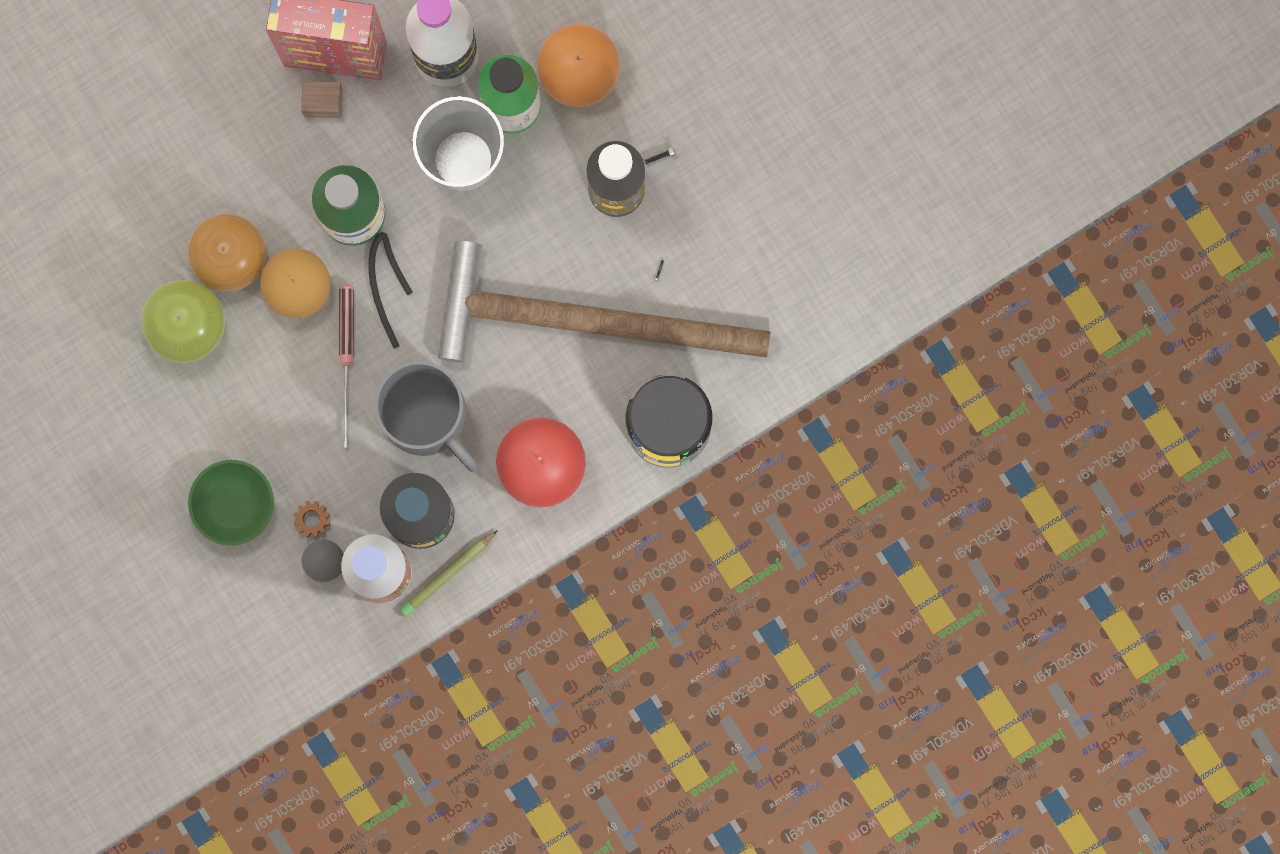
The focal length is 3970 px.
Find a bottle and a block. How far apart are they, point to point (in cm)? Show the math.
Bottle: pixel (348, 205), depth ~ 355.5 cm
Block: pixel (322, 99), depth ~ 367.2 cm
Difference in the image plane ~ 11.0 cm
Depth difference = 367.2 - 355.5 = 11.7 cm
Straight-line distance = sqrt(difference in the image plane**2 + depth difference**2) = sqrt(11.0**2 + 11.7**2) = 16.1 cm
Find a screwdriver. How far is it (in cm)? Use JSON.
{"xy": [346, 342], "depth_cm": 367.4}
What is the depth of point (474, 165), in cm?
369.8
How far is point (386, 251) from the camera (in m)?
3.689
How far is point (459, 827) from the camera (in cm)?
425.9
